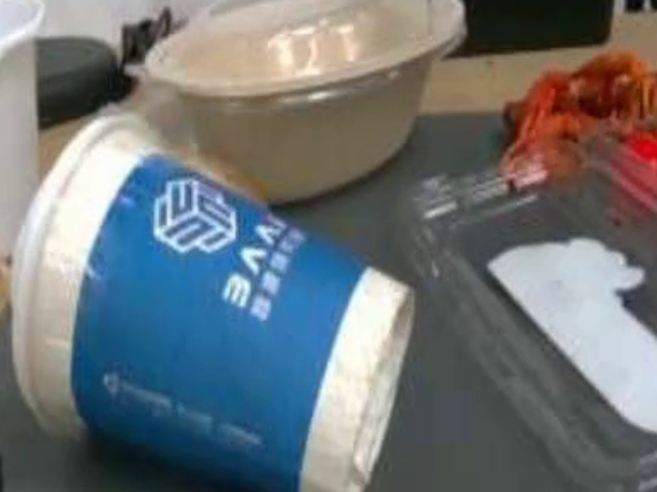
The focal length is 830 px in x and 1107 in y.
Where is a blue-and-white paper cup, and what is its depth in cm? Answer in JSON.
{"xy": [188, 328], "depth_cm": 26.0}
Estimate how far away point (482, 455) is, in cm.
29.0
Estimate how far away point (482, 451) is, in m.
0.29
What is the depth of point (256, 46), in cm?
45.0
